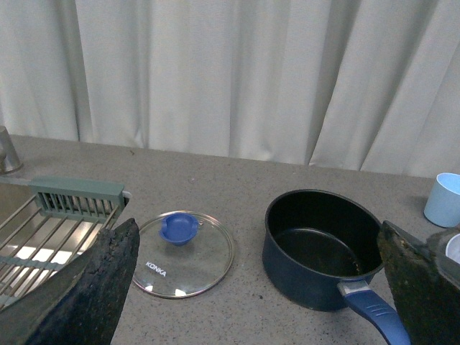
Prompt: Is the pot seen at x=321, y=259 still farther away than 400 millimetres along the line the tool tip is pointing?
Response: no

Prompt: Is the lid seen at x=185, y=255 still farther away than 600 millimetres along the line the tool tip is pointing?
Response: no

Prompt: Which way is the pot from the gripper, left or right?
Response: right

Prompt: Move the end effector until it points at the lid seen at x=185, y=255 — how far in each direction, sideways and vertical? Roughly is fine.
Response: 79 millimetres to the left; 266 millimetres down

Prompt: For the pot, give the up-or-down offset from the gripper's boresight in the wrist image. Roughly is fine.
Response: 273 millimetres down

